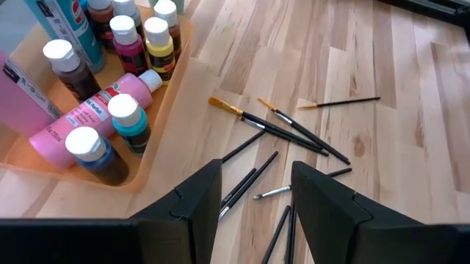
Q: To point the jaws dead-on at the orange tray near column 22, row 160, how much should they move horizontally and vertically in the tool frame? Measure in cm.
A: 26.9 cm left, then 7.2 cm down
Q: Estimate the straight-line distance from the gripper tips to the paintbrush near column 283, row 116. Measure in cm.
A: about 26.7 cm
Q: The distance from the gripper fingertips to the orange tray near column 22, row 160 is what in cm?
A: about 32.0 cm
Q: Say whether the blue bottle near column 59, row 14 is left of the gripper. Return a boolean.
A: true
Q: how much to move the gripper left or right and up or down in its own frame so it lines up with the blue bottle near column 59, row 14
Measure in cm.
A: 20.5 cm left, then 9.1 cm up
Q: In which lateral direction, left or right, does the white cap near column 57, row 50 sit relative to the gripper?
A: left
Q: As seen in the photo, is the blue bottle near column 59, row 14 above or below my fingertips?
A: above
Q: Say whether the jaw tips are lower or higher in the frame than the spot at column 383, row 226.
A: higher
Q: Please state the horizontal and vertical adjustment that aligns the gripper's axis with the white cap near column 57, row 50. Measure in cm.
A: 19.5 cm left, then 5.4 cm up
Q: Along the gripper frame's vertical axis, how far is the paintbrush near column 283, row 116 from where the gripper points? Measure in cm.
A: 4.5 cm down
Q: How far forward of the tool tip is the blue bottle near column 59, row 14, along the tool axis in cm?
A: about 19.0 cm
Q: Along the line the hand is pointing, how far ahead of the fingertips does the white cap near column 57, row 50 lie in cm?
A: about 16.0 cm
